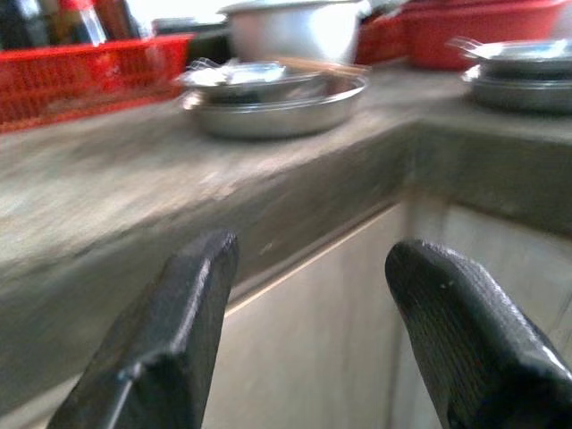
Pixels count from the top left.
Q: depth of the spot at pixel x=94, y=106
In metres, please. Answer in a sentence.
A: It's 0.479 m away.
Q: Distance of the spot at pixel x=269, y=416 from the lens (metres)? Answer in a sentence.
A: That's 0.361 m.
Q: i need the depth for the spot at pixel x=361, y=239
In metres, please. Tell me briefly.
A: Close to 0.367 m.
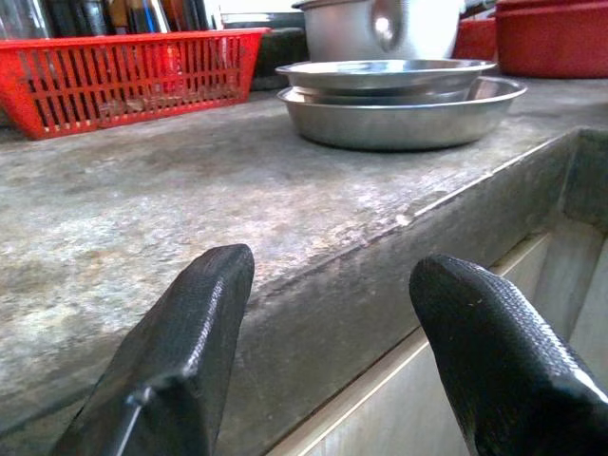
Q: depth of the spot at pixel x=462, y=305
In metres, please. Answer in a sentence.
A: It's 0.078 m away.
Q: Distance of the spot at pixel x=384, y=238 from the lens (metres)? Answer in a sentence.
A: That's 0.166 m.
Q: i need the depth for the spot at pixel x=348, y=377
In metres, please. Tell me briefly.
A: Close to 0.184 m.
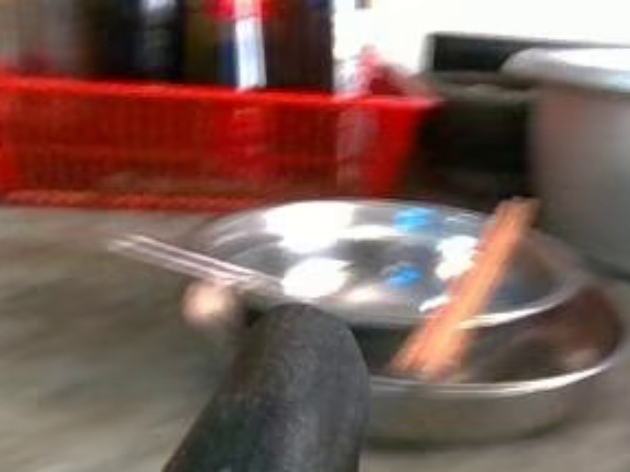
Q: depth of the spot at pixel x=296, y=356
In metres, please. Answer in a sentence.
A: It's 0.085 m away.
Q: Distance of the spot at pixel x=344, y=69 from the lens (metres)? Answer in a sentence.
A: That's 0.595 m.
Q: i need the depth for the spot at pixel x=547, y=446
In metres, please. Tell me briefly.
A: Close to 0.320 m.
